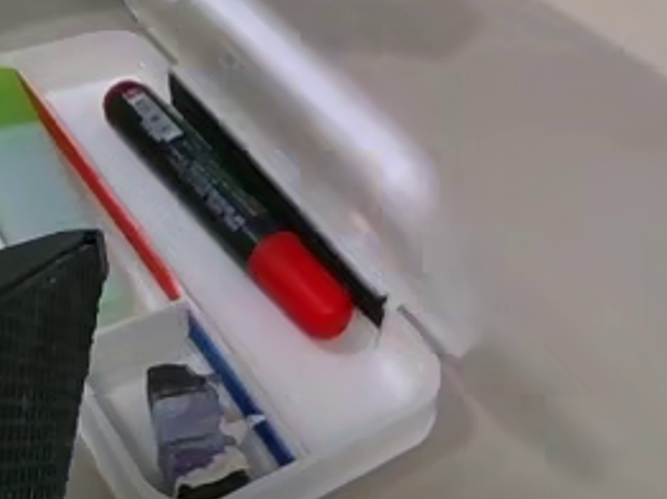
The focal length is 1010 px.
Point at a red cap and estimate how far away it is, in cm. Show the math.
Location: (288, 273)
Edges: (260, 243), (342, 330)
Size in pixels = √((342 - 260)² + (330 - 243)²) = 120 px
True size ≈ 3.4 cm
Depth = focal length · true size / size in pixels = 1010 · 3.4 / 120 = 28.6 cm
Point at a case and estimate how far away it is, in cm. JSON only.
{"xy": [350, 400], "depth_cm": 26.4}
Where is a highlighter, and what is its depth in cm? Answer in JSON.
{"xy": [29, 192], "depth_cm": 29.5}
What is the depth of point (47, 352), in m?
0.086
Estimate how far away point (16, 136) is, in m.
0.310
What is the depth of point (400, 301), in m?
0.273
